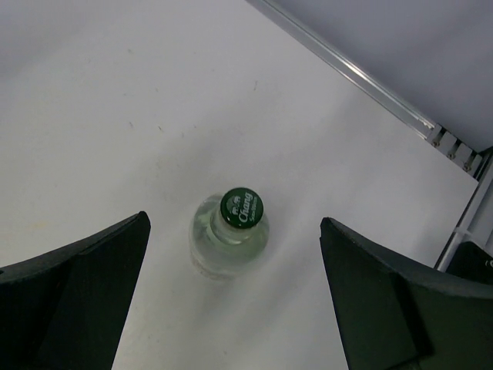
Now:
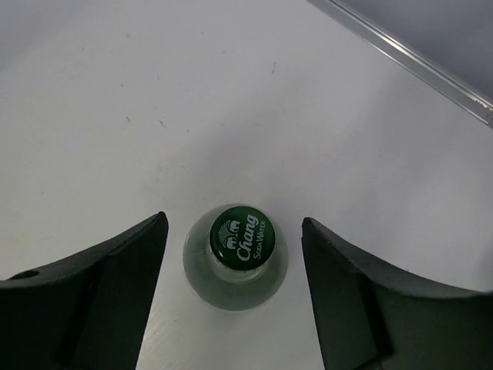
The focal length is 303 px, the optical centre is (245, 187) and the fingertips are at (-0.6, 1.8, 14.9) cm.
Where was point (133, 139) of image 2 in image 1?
[134, 141]
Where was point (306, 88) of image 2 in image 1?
[281, 101]
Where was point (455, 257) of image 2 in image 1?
[397, 241]
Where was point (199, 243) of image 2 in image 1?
[206, 218]
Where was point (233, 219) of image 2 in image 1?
[235, 195]
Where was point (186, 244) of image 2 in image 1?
[193, 221]
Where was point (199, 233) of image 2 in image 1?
[206, 211]
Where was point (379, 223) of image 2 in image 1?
[338, 214]
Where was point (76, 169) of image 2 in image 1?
[83, 166]
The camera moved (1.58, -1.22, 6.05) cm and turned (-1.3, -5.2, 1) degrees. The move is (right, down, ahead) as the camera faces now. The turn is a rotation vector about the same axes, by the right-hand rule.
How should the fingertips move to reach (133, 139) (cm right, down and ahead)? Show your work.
Match in image 1: (134, 141)
Lens distortion: small
Without the rotation = (134, 141) rotated by (1.3, 5.2, -1) degrees = (163, 137)
Parallax in x = 163 - 133 = 30 px
Pixels from centre = 163 - 245 = -82 px
Depth = (focal length * move right - pixels from centre * move ahead) / parallax = (303 * 1.58 - (-82) * 6.05) / 30 = (478.74 - (-496.1)) / 30 = 974.84 / 30 = 32.5 cm
Right of the camera = (x - centre x) * depth / focal length = (133 - 245) * 32.5 / 303 = -12.0 cm
Down from the camera = (y - centre y) * depth / focal length = (139 - 187) * 32.5 / 303 = -5.1 cm
Offset = (right, down, depth) - fingertips = (-12.0, -5.1, 32.5) - (-0.6, 1.8, 14.9) = (-11.4, -6.9, 17.6) cm
Between the fingers? no
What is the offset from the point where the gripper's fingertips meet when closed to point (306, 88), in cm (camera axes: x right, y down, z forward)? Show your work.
Match in image 1: (281, 101)
Lens distortion: small
Without the rotation = (281, 101) rotated by (1.3, 5.2, -1) degrees = (308, 91)
Parallax in y = 91 - 88 = 3 px, too small to triangulate
Depth by eye: about 35.7 cm
Right of the camera = (x - centre x) * depth / focal length = (306 - 245) * 35.7 / 303 = 7.2 cm
Down from the camera = (y - centre y) * depth / focal length = (88 - 187) * 35.7 / 303 = -11.7 cm
Offset = (right, down, depth) - fingertips = (7.2, -11.7, 35.7) - (-0.6, 1.8, 14.9) = (7.8, -13.5, 20.8) cm
Between the fingers? no
